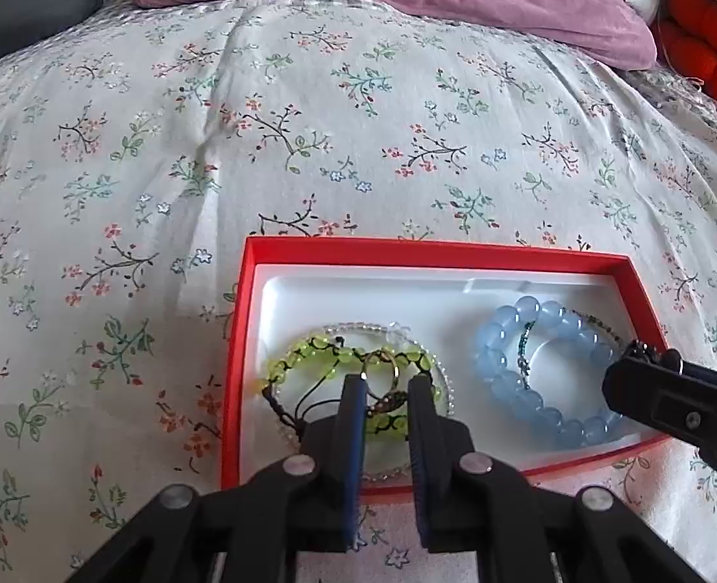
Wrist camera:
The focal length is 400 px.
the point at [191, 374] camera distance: 16.6 cm.
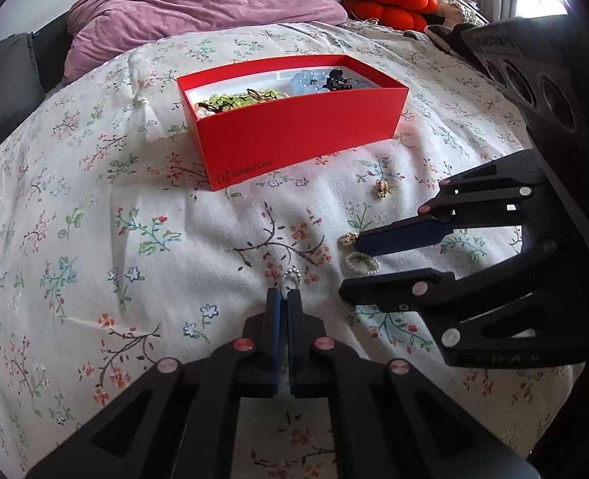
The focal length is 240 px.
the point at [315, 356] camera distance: 7.5 cm.
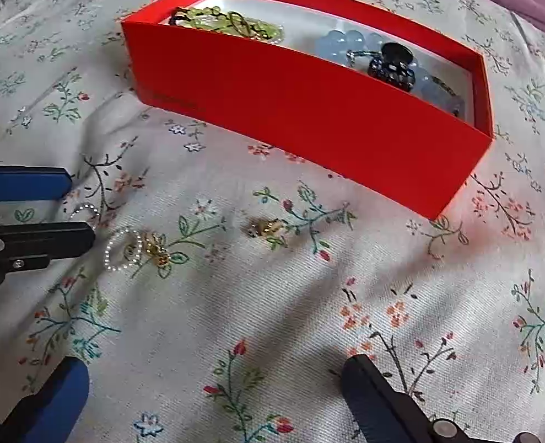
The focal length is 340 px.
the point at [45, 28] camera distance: 25.9 cm.
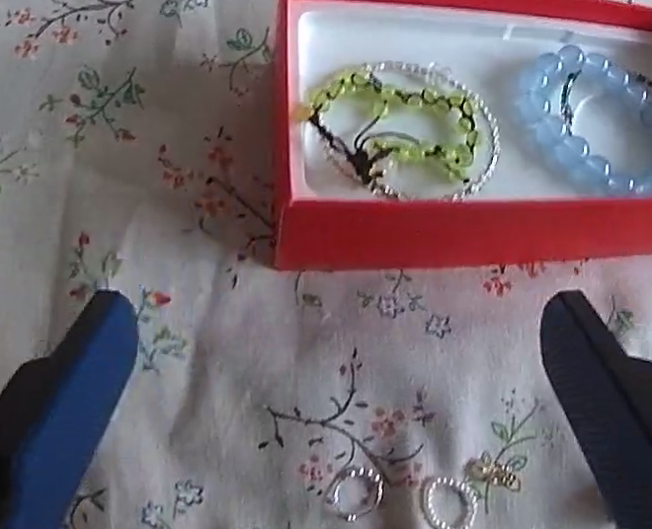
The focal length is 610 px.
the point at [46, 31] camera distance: 22.7 cm.
